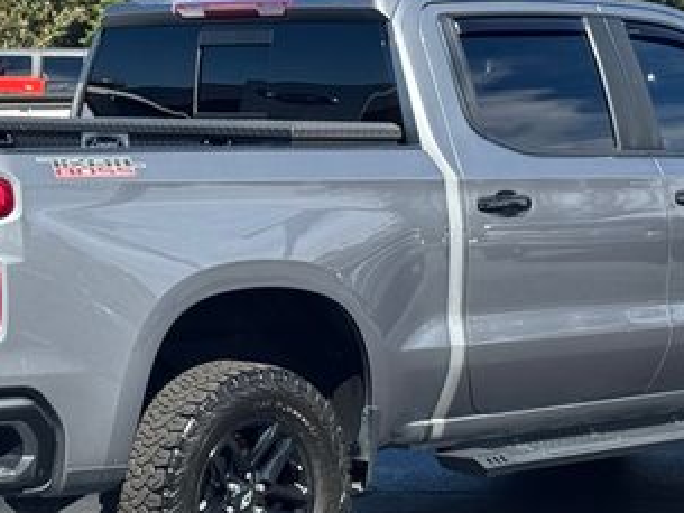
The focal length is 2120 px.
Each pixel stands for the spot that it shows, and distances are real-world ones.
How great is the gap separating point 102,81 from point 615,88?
79.3 inches

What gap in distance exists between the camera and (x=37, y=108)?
31.9 ft

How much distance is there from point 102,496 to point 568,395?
187 cm

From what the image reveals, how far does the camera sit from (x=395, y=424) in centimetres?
700

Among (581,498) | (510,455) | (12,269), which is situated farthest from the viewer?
(581,498)

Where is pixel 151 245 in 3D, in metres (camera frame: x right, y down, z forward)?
(-0.56, -0.03, 6.25)

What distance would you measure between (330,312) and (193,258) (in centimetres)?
67

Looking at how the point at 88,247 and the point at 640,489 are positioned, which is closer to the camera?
the point at 88,247

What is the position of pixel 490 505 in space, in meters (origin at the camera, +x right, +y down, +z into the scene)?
(0.62, 1.04, 8.86)

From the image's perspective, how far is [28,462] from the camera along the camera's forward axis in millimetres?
5952

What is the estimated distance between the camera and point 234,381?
645 cm

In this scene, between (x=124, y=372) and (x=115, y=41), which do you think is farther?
(x=115, y=41)

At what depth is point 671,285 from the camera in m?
7.75

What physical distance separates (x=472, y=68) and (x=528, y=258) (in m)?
0.71

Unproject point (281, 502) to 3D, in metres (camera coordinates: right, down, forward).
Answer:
(-0.19, 0.78, 6.70)

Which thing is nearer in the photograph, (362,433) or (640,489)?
(362,433)

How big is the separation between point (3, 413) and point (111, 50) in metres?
2.72

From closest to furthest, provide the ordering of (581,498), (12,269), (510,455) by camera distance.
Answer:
(12,269) < (510,455) < (581,498)

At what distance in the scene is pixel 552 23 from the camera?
773 cm

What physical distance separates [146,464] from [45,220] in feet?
2.64

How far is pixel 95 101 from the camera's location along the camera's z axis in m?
8.31

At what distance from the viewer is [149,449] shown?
20.5ft

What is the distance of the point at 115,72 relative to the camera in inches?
325
